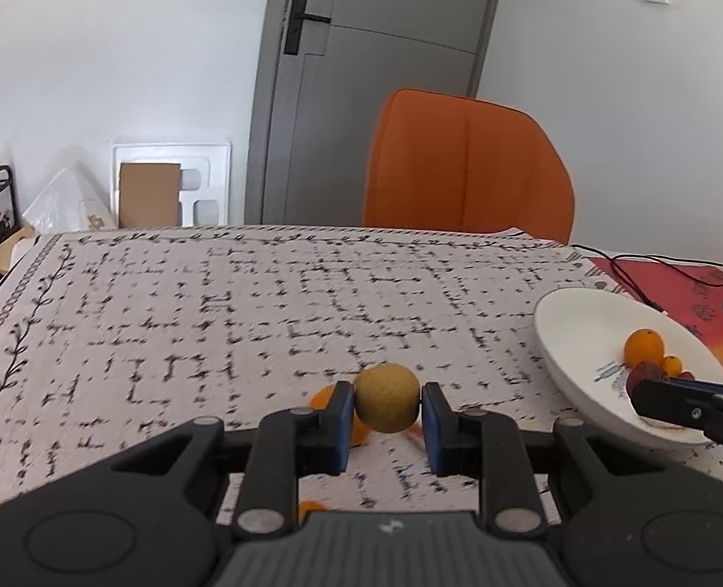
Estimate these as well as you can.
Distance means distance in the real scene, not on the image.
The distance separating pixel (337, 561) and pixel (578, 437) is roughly 0.062 m.
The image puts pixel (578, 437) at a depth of 0.085 m.
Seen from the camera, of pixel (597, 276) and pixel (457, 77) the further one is pixel (457, 77).
